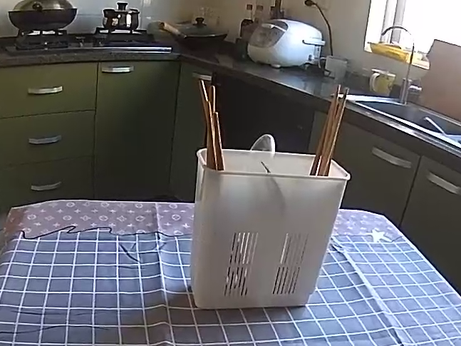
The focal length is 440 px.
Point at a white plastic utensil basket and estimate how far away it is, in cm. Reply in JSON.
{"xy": [263, 215], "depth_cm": 40.9}
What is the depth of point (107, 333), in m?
0.414
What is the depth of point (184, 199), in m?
2.181
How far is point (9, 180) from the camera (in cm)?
179.8
